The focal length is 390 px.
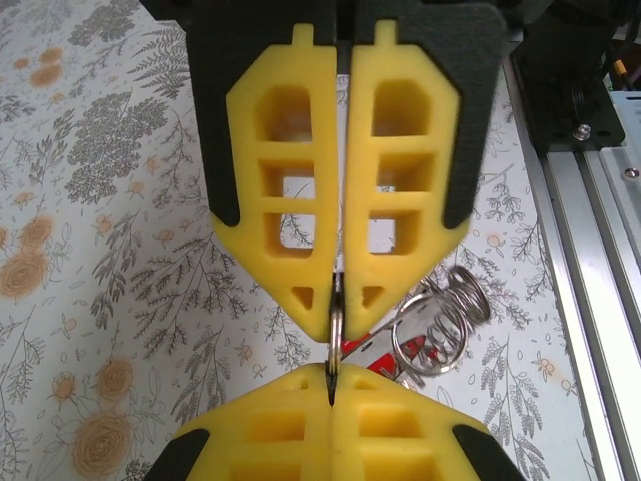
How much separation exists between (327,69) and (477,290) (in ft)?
0.81

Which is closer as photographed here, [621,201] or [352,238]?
[352,238]

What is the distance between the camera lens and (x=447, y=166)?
7.4 cm

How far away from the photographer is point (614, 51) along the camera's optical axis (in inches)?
14.40

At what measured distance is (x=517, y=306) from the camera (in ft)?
0.90

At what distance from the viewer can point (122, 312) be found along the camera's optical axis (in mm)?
306

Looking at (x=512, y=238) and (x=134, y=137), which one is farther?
(x=134, y=137)

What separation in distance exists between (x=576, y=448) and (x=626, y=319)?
0.315 feet

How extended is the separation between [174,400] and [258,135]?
0.25 metres

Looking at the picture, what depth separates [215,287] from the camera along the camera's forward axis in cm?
30.8

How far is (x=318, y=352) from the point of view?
273 mm

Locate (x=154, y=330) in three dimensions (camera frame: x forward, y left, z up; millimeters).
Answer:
(296, 129, -68)

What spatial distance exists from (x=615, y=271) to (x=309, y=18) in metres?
0.31

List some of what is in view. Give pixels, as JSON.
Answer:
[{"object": "thin metal keyring", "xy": [336, 323]}]

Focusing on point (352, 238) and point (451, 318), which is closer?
point (352, 238)

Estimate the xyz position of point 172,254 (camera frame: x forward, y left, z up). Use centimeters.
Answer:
(32.7, 12.7, -1.1)

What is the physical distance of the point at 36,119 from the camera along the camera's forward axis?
1.432ft

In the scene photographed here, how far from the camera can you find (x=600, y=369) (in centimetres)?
24.9
